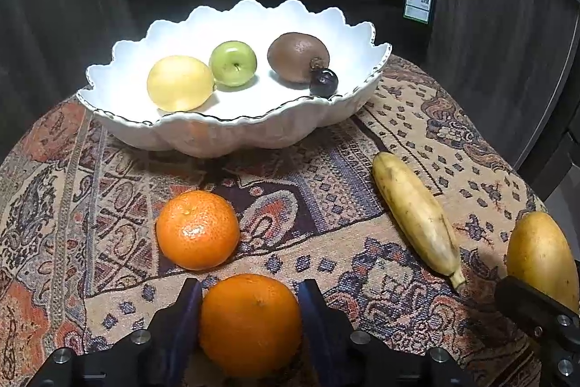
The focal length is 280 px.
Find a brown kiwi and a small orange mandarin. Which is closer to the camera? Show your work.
Brown kiwi: pixel (294, 54), depth ~ 22.1 cm
Small orange mandarin: pixel (197, 225), depth ~ 13.9 cm
Depths: 13.9 < 22.1
Answer: small orange mandarin
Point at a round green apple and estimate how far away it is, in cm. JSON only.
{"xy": [231, 62], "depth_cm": 23.1}
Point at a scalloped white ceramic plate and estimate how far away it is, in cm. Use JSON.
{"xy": [269, 113], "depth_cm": 13.6}
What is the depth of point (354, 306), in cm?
13.6
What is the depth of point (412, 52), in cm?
35.8
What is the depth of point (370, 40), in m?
0.203
